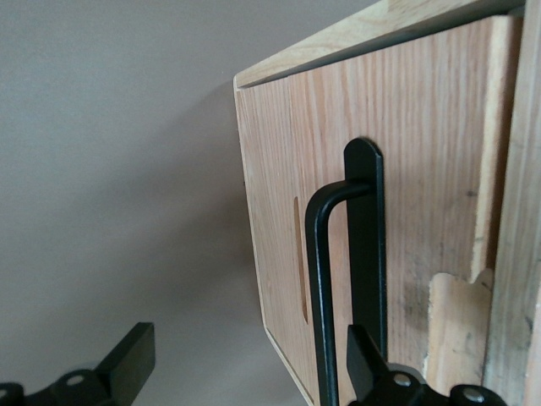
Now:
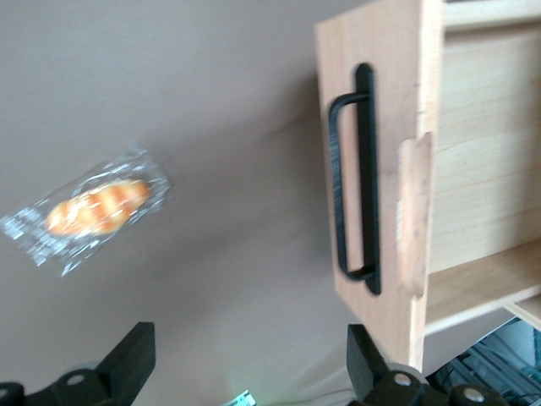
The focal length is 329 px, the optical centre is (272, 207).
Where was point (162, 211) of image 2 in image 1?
out of view
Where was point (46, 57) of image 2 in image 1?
out of view
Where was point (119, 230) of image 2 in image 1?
out of view
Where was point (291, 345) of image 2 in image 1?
out of view
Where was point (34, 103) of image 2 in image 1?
out of view
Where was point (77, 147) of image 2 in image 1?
out of view
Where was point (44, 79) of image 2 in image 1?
out of view
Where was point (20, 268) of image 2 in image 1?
out of view
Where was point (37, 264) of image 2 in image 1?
out of view
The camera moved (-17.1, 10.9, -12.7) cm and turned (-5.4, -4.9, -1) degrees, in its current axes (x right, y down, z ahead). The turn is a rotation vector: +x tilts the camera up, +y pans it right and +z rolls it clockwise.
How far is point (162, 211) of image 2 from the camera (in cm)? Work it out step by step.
Match in image 1: out of view, so can't triangulate
Depth ≈ 45.7 cm
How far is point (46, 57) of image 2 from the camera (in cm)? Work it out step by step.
Match in image 1: out of view, so can't triangulate
Depth ≈ 35.7 cm
